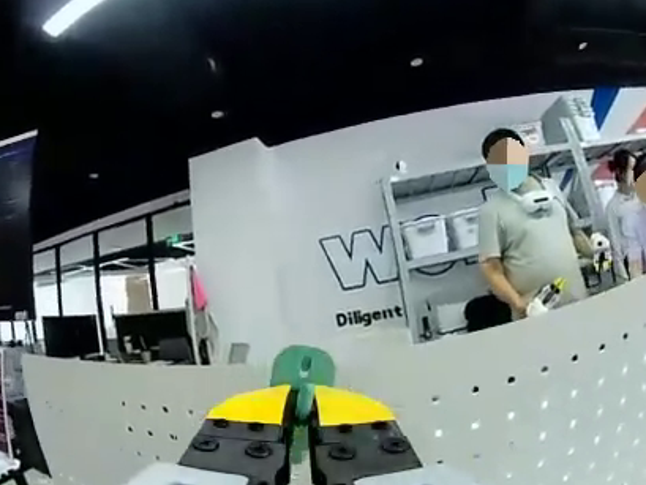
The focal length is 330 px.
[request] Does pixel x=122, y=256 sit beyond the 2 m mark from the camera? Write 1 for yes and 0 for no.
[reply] 1
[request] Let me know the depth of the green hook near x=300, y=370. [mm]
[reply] 119 mm
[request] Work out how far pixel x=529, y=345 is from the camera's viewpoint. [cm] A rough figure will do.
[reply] 18 cm
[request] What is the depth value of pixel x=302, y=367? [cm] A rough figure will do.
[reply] 12 cm
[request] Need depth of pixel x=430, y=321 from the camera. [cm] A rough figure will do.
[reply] 248 cm
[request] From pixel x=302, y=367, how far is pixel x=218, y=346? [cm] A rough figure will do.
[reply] 274 cm
